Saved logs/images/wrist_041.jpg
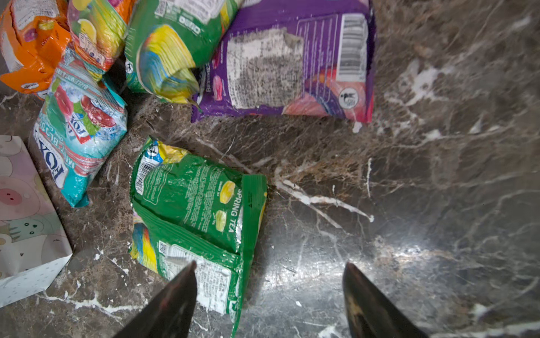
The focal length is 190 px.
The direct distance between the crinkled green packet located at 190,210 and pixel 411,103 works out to 0.192 m.
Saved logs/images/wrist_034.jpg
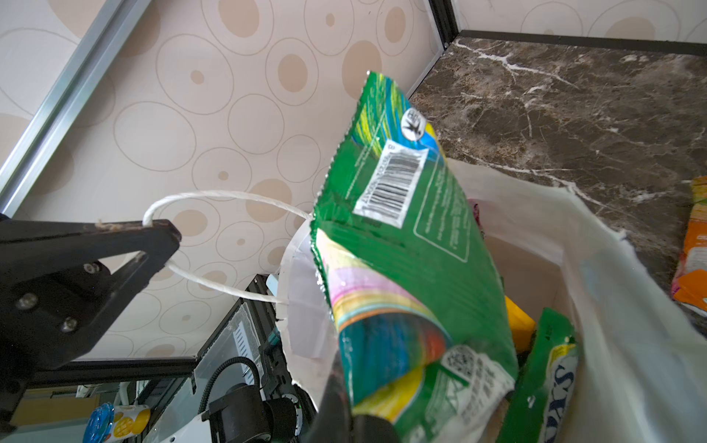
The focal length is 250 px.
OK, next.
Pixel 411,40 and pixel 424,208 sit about 0.616 m from each other.
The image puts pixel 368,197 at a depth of 0.095 m.
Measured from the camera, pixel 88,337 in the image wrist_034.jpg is 0.138 m away.
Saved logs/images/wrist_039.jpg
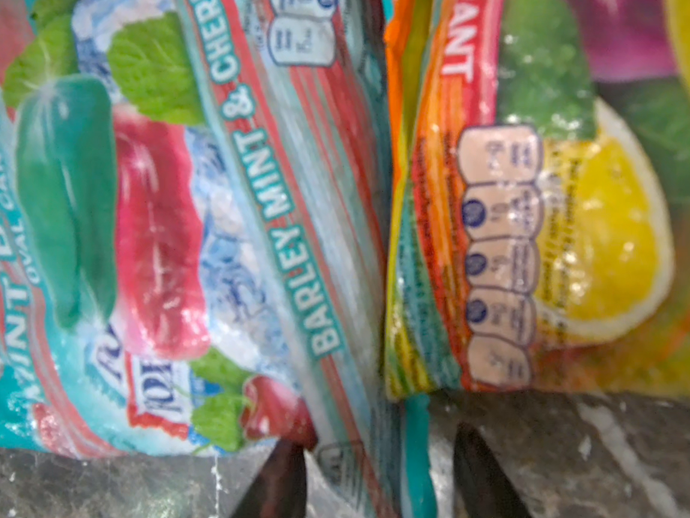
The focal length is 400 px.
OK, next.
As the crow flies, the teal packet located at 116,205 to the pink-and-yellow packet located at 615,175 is 0.083 m.
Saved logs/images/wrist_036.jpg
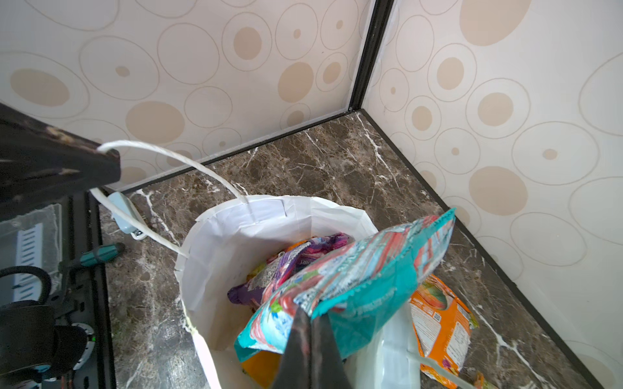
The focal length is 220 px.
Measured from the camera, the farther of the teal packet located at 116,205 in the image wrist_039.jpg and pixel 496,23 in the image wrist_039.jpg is the teal packet located at 116,205 in the image wrist_039.jpg.
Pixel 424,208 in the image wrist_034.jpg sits 0.096 m from the camera.
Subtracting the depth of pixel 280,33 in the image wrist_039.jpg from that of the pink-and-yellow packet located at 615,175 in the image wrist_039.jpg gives -0.023 m.
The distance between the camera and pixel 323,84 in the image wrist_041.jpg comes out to 0.120 m.
